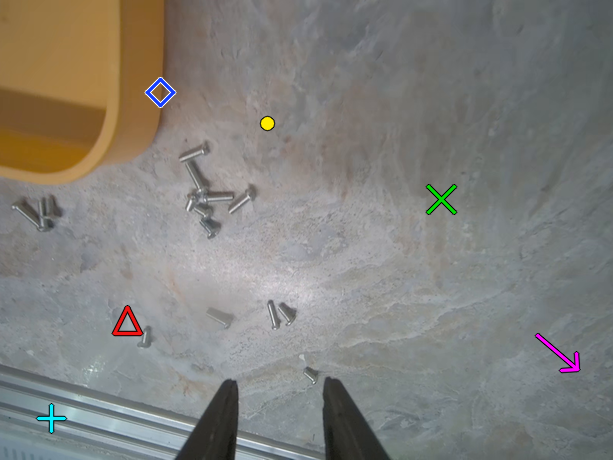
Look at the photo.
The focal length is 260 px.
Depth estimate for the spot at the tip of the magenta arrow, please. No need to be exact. 24 cm
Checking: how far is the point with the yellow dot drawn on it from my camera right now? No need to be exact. 19 cm
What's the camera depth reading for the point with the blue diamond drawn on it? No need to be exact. 17 cm
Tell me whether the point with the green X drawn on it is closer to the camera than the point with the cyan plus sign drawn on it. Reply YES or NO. YES
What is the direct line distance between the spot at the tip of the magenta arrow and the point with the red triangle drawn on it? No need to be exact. 40 cm
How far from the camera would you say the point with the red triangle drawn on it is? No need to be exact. 23 cm
